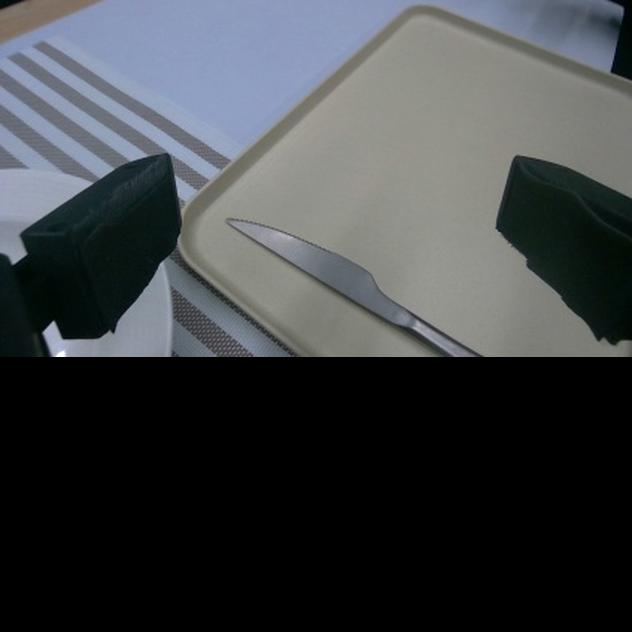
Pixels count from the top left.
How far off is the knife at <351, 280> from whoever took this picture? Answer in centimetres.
19.7cm
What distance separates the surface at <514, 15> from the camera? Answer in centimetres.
41.0cm
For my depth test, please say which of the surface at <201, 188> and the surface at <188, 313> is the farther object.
The surface at <201, 188>
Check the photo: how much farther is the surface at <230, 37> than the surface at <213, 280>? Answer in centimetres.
15.6cm
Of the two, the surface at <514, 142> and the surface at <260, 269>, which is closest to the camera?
The surface at <260, 269>
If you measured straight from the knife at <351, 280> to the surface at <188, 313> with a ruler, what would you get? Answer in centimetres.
9.6cm
